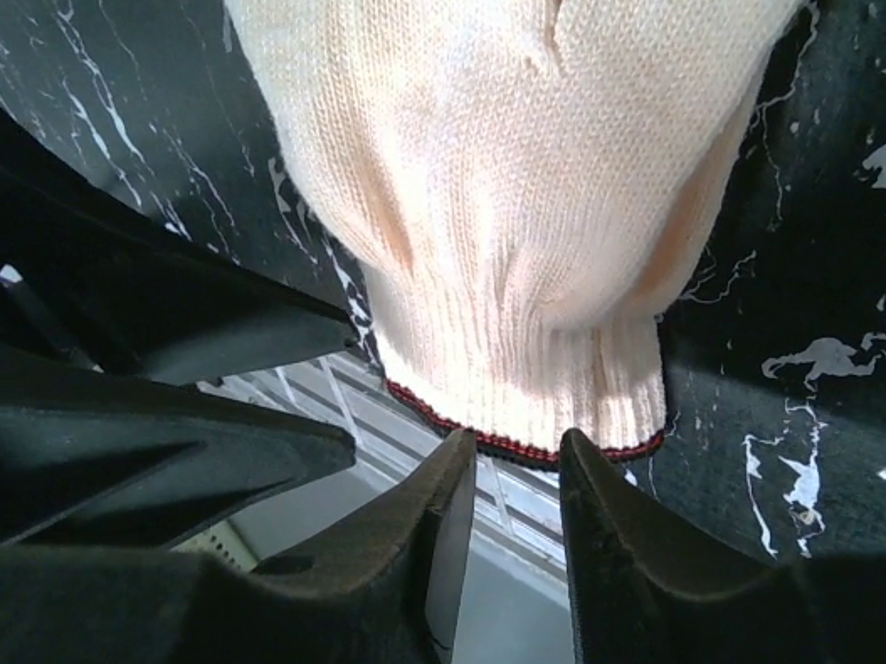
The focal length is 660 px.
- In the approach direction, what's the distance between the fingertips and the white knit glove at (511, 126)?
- Approximately 22 millimetres
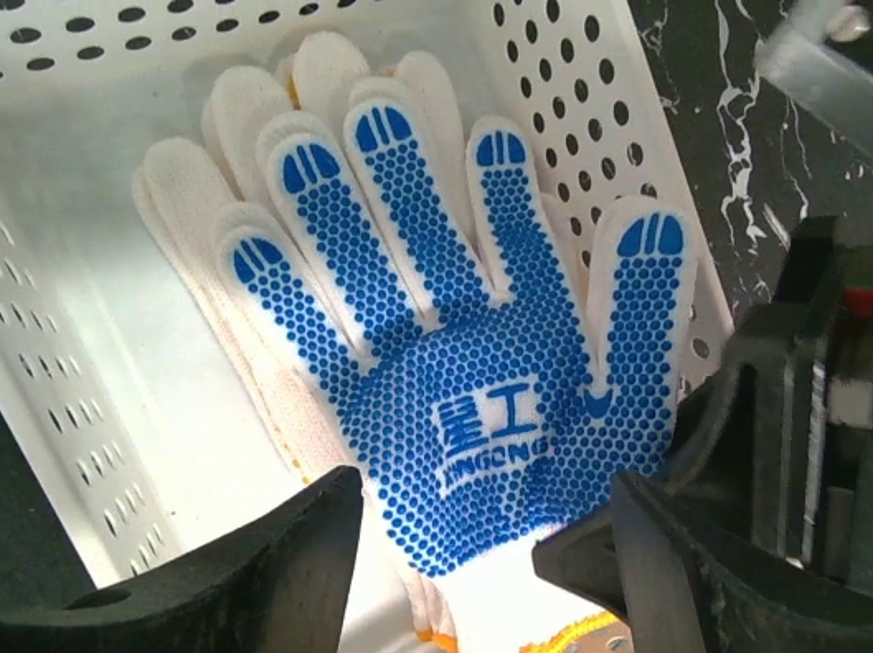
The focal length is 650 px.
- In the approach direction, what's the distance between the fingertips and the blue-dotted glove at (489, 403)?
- Approximately 64 millimetres
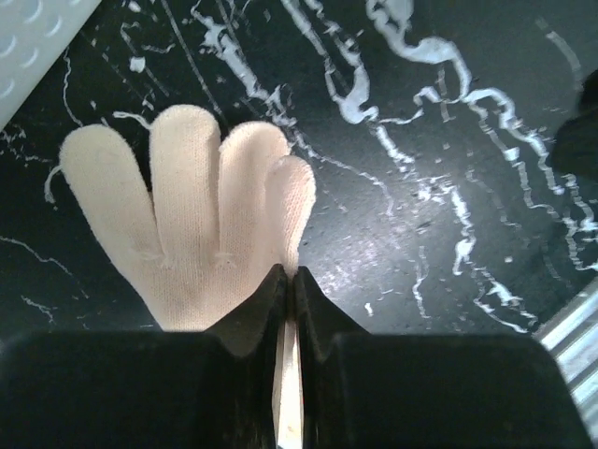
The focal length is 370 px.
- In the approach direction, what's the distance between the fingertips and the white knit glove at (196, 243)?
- Approximately 20 millimetres
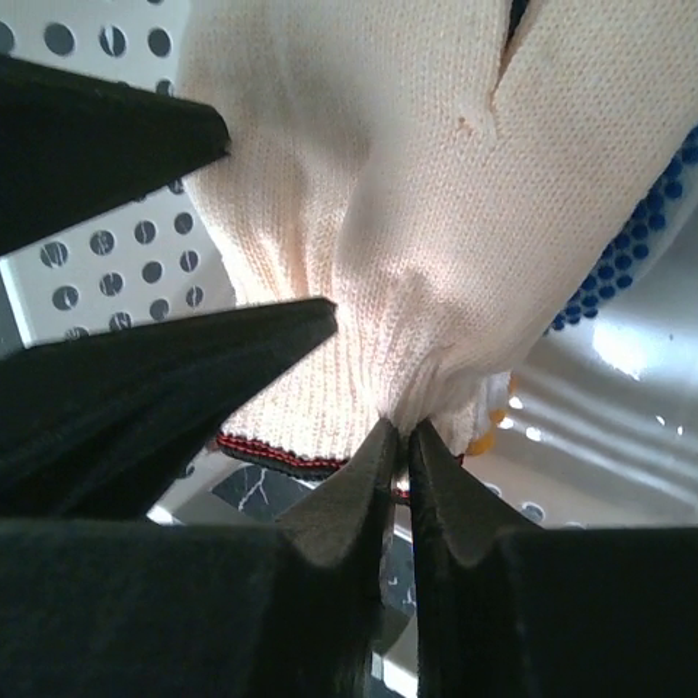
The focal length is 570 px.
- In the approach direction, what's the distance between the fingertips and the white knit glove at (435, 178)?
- Approximately 13 millimetres
